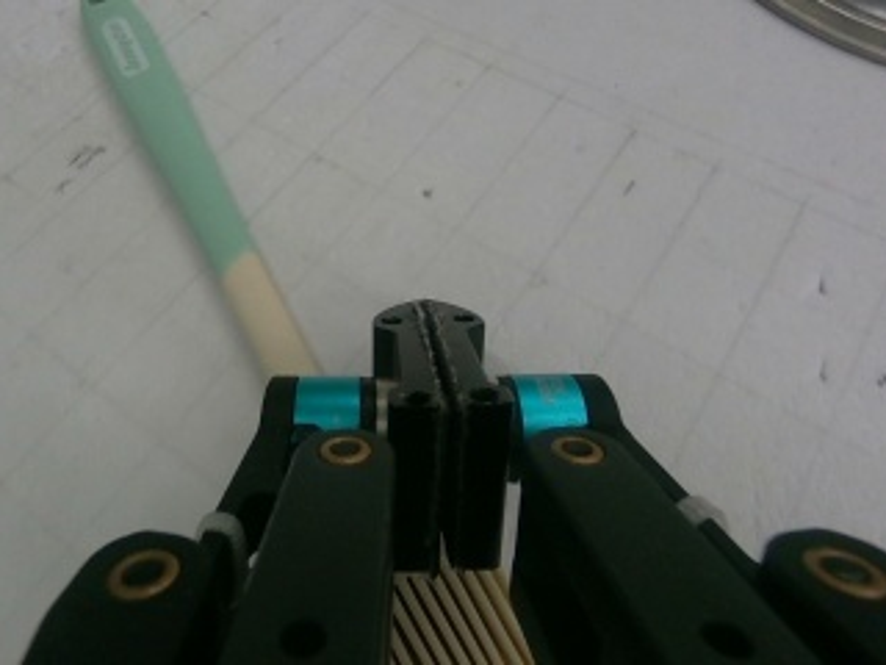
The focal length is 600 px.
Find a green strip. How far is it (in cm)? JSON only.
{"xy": [120, 34], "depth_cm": 16.3}
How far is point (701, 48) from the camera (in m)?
0.148
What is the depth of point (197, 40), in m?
0.160
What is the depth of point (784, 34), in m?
0.149
